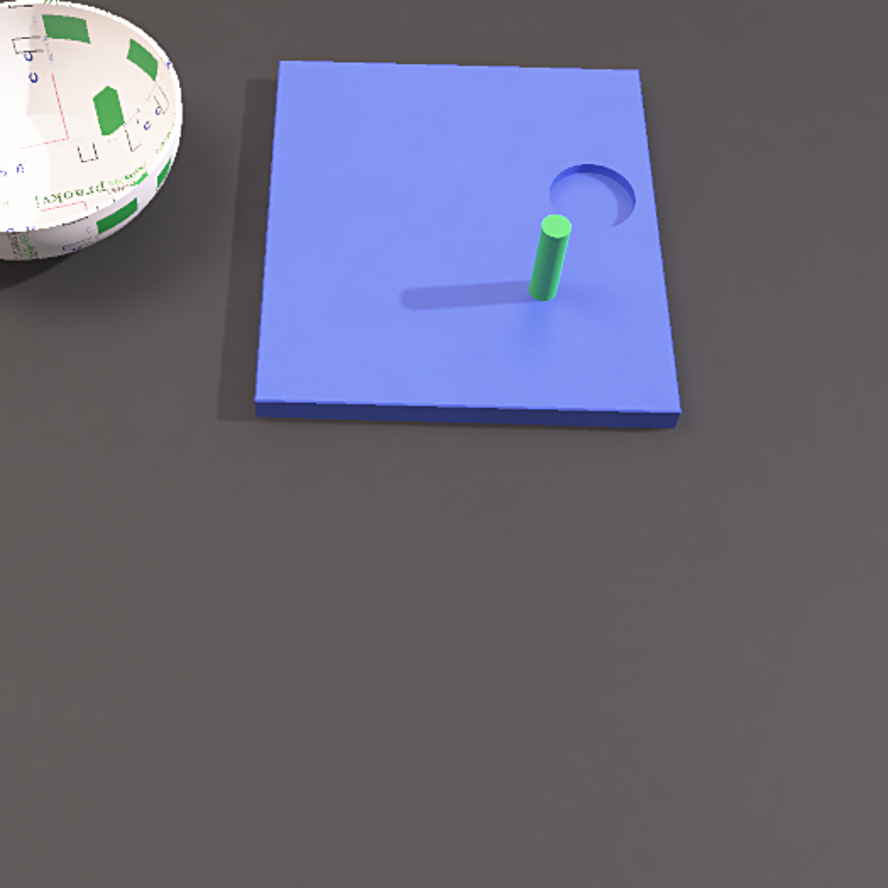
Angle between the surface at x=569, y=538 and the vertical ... 90°
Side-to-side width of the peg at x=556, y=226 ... 8mm
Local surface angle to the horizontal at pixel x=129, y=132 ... 41°
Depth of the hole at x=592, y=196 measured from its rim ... 4mm
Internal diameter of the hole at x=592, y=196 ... 27mm
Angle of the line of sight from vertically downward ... 32°
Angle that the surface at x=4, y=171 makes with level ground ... 0°
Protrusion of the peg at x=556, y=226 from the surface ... 29mm
